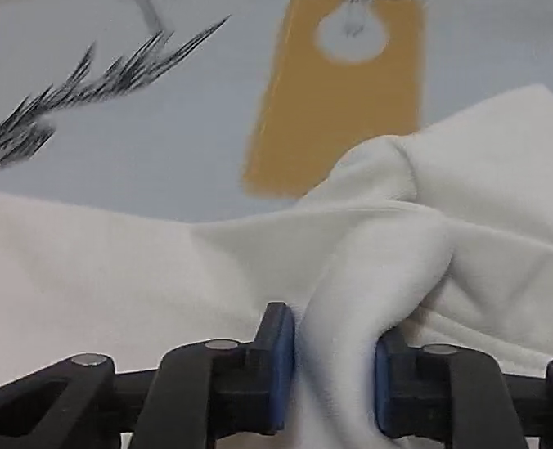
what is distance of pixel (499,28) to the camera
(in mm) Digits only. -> 240
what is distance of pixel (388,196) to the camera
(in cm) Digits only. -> 15.4
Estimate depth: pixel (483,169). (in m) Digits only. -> 0.158
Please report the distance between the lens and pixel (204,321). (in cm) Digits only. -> 16.1
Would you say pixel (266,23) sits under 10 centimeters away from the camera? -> Nope
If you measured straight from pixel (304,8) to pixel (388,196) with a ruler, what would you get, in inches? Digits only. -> 5.5
